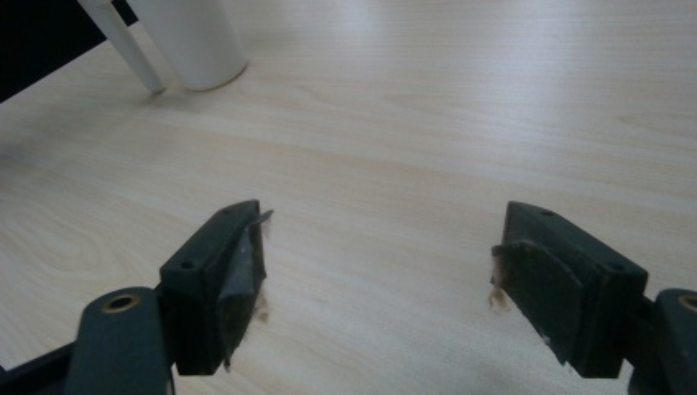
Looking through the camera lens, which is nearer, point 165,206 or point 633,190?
point 633,190

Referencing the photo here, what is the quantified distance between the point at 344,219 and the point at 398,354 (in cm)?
7.6

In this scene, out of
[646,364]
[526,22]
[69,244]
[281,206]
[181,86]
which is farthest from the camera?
[181,86]

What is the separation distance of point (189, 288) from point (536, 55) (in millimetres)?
277

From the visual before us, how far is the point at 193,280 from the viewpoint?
66 millimetres

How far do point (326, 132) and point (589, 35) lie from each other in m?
0.202

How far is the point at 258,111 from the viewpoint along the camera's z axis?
11.52 inches

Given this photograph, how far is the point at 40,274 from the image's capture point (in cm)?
22.2

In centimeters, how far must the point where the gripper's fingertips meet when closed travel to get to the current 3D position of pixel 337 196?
9.5

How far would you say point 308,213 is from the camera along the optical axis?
203 mm

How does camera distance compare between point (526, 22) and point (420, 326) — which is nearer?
point (420, 326)

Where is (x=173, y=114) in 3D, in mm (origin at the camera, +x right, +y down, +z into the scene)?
(-160, -76, 325)

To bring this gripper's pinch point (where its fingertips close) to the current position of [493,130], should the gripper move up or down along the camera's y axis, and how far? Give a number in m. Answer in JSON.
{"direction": "up", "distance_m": 0.046}

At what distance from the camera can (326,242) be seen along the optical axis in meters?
0.186

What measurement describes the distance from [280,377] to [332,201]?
0.310 ft

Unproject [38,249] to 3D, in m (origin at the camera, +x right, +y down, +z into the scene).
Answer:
(-0.208, 0.035, 0.239)

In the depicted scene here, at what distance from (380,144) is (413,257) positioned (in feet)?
0.288

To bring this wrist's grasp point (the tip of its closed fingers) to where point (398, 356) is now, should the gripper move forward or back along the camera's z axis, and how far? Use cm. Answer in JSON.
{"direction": "forward", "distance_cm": 2.7}

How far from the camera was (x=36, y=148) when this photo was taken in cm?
34.4

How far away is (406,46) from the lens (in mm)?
308

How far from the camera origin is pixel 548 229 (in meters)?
0.078

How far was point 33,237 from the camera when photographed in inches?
9.83

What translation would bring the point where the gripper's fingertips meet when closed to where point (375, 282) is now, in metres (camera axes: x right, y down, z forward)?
(0.004, 0.032, 0.052)

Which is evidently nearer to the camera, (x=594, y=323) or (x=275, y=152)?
(x=594, y=323)

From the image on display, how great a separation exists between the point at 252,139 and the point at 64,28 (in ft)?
1.808

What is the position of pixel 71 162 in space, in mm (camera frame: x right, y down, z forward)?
(-242, -31, 311)

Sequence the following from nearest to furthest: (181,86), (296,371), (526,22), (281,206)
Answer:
1. (296,371)
2. (281,206)
3. (526,22)
4. (181,86)
